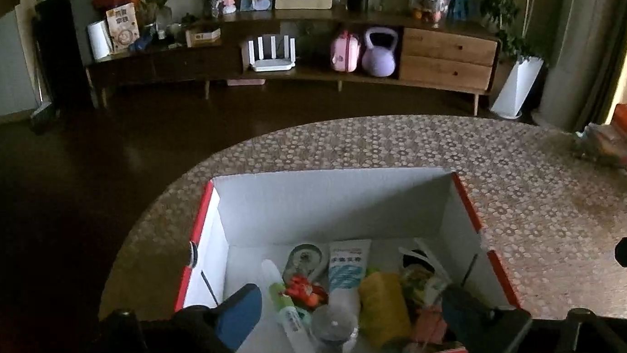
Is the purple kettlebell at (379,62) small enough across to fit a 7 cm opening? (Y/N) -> N
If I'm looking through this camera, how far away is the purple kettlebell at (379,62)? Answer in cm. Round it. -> 164 cm
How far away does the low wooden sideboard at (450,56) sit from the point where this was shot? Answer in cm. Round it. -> 159 cm
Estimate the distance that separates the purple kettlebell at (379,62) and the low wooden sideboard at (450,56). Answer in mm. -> 372 mm
